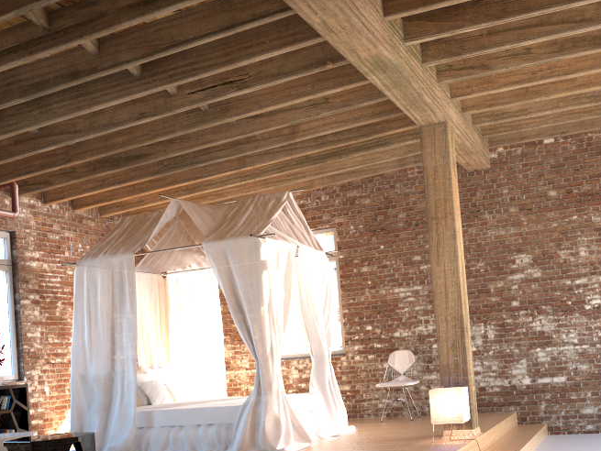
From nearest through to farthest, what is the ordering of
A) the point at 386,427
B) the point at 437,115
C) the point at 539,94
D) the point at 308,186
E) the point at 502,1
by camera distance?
the point at 502,1
the point at 437,115
the point at 539,94
the point at 386,427
the point at 308,186

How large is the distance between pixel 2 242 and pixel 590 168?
7.18m

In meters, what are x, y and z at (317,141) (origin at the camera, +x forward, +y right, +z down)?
(9.61, 0.18, -0.96)

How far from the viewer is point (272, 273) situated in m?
8.05

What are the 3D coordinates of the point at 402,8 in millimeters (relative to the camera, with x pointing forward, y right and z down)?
(6253, 746, -1594)

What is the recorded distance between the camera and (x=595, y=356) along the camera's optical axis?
387 inches

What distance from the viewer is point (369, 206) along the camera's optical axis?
1119 cm

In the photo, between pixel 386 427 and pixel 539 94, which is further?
pixel 386 427

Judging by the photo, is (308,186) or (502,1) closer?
(502,1)

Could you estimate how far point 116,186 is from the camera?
994 centimetres

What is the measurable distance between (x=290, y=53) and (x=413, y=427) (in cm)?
443

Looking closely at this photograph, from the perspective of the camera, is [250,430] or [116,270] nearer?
[250,430]

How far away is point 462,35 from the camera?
7.26 meters

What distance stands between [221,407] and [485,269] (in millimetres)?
4293

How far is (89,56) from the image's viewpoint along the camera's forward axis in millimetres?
6594

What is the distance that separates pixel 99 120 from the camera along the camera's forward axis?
7939 mm

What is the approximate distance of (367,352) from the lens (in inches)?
430

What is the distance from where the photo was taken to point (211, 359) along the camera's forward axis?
390 inches

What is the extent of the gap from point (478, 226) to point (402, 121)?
84.1 inches

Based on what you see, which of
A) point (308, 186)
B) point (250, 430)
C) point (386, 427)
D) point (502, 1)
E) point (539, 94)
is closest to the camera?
point (502, 1)

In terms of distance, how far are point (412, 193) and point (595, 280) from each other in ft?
8.50

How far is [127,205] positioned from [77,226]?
759 mm

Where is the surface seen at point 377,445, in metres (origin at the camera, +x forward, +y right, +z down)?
(7.55, 0.75, 2.10)
